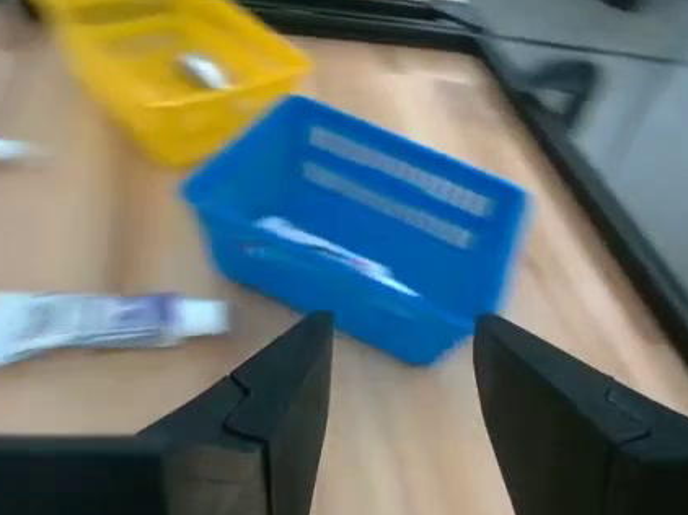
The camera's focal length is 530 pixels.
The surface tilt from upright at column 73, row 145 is 90 degrees.
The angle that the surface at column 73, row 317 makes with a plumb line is 72 degrees.
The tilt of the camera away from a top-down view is 43 degrees.
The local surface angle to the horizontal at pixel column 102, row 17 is 77 degrees.
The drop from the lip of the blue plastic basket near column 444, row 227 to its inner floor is 53mm.
